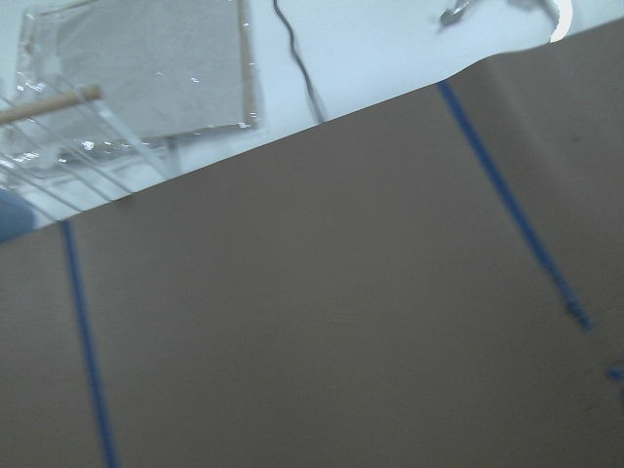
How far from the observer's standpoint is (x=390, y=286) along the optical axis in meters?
0.412

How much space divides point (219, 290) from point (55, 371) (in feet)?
0.644

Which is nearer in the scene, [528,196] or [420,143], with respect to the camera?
[528,196]

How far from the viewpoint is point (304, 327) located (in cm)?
42.2

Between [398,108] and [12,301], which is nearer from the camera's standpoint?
[398,108]

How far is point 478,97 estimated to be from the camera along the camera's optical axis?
0.436 m

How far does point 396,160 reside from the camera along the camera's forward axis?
44.1 cm

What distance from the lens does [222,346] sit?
43.6cm

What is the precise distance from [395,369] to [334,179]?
0.617ft

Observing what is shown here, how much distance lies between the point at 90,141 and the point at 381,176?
0.362m

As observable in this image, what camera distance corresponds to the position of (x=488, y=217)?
40.5cm

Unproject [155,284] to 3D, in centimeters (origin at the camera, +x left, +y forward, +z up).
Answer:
(16.3, 47.0, -4.9)

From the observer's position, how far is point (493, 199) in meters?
0.407

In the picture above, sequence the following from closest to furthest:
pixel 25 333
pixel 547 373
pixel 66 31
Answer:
pixel 547 373, pixel 25 333, pixel 66 31

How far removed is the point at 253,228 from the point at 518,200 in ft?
0.820

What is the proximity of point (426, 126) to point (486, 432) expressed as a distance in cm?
27.8

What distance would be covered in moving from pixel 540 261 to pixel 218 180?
12.73 inches

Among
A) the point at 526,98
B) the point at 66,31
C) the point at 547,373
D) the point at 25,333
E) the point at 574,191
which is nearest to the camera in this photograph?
the point at 547,373

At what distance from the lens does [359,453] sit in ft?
1.262

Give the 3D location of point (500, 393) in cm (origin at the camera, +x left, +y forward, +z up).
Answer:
(-15.3, 36.8, -12.7)

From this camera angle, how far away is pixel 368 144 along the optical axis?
45.4 centimetres

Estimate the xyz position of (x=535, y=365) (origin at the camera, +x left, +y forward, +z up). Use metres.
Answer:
(-0.181, 0.367, -0.104)

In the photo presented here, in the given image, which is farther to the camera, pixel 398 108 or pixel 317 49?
pixel 317 49
